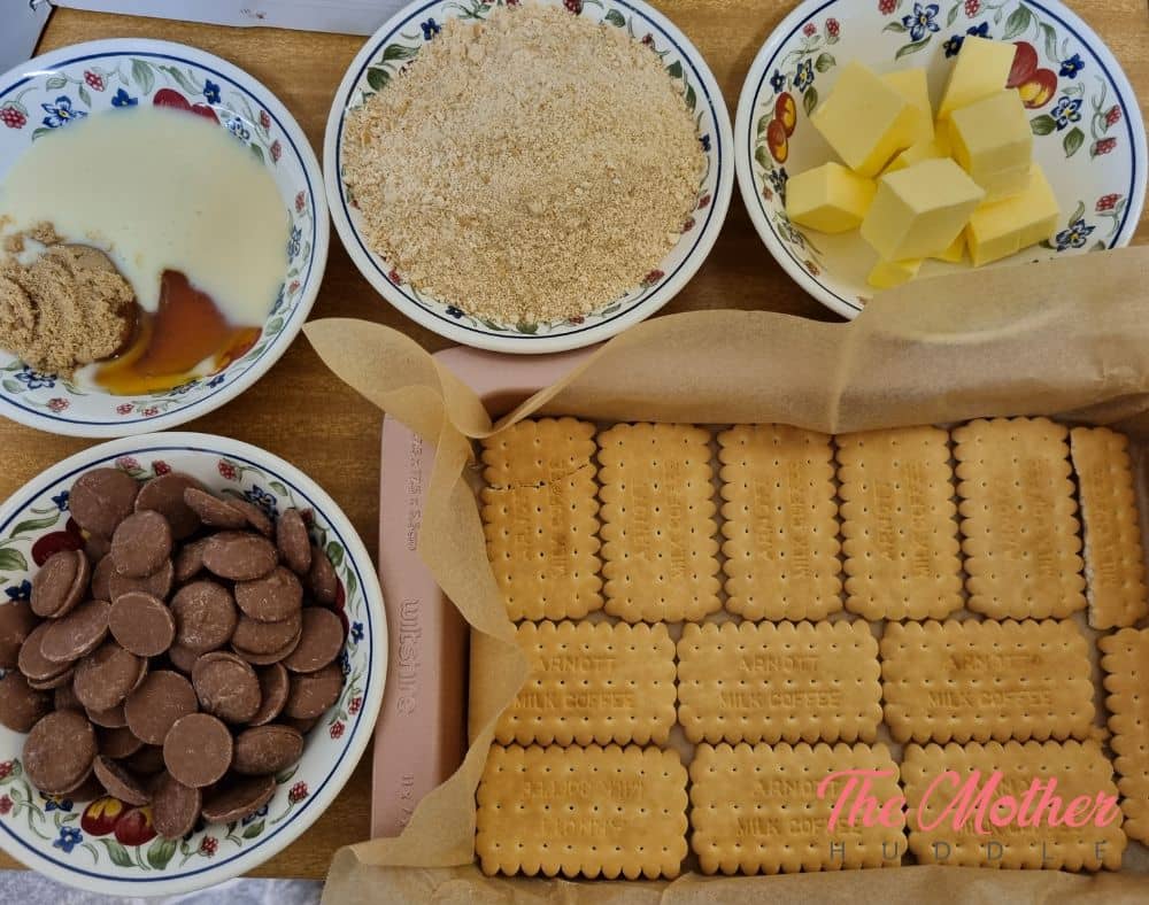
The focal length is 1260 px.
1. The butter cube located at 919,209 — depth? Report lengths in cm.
Approximately 38 centimetres
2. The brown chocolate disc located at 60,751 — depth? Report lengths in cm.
Approximately 36 centimetres
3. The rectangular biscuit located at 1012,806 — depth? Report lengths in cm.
Approximately 38 centimetres
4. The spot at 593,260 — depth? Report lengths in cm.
Approximately 39 centimetres
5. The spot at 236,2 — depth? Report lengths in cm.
Approximately 43 centimetres
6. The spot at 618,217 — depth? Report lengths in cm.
Approximately 39 centimetres
